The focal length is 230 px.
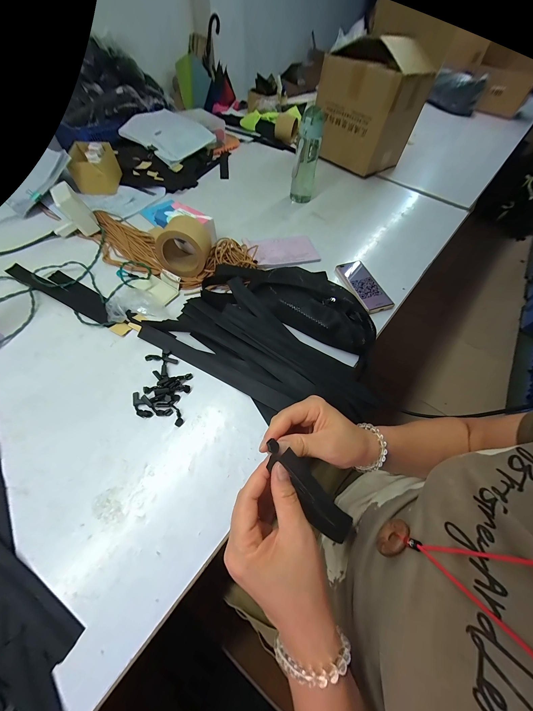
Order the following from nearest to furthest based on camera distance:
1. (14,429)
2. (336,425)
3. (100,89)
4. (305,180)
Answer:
(336,425) → (14,429) → (305,180) → (100,89)

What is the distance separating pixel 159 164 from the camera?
0.759 metres

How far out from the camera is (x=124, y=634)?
25.8 cm

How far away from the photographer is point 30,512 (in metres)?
0.312

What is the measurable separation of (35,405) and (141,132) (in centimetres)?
91.2

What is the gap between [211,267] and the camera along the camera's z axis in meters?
0.548

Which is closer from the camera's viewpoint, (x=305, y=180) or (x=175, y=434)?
(x=175, y=434)

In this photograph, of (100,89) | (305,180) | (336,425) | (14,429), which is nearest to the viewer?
(336,425)

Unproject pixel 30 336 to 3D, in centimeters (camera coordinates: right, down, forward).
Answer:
(-45.4, -3.6, 44.8)

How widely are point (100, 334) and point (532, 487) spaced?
0.622 meters

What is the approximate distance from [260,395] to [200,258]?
33.1 centimetres

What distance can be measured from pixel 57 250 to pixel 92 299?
20.4 centimetres

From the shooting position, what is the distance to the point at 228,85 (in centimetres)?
167.0

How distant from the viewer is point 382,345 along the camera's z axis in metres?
1.870

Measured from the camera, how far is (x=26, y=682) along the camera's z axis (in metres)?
0.234

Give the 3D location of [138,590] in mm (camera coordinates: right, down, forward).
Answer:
(-155, 288, 278)

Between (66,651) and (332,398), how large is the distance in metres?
0.451

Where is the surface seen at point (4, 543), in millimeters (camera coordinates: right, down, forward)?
(-333, 239, 291)

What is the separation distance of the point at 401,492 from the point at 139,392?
1.426 feet

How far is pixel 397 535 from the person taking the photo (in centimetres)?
22.0

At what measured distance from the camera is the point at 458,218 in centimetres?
83.2

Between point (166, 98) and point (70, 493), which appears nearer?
point (70, 493)

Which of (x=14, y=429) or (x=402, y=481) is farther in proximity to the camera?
(x=14, y=429)
